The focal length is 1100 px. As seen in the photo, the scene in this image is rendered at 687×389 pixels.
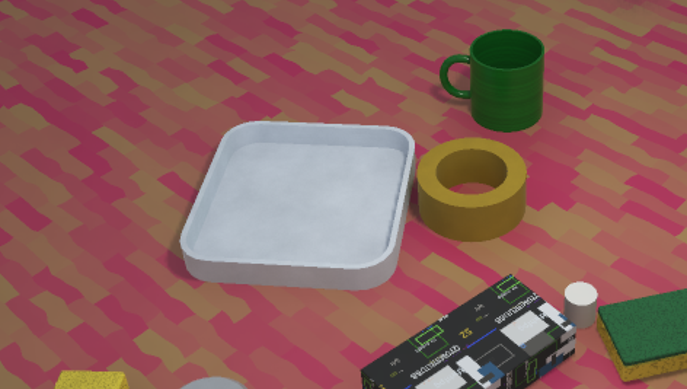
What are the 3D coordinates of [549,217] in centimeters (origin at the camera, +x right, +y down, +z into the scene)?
(21.9, 2.5, 115.5)

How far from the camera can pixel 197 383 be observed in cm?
88.4

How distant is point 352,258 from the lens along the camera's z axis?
113.0cm

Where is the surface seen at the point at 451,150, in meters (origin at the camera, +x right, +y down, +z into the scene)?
(0.117, -0.047, 1.179)

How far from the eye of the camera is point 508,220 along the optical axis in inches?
44.58

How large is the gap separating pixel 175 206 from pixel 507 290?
399 millimetres

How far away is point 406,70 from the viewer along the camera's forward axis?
1387 millimetres

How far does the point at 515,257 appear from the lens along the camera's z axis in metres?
1.114

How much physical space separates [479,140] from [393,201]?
0.115 meters

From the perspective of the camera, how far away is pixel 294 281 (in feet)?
3.630

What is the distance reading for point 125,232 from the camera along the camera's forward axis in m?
1.198

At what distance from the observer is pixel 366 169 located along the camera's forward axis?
123.8 centimetres

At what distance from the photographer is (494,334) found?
3.234 ft

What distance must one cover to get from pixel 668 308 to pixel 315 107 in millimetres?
523

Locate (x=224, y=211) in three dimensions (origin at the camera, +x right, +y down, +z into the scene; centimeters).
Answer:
(-12.8, 1.9, 120.4)
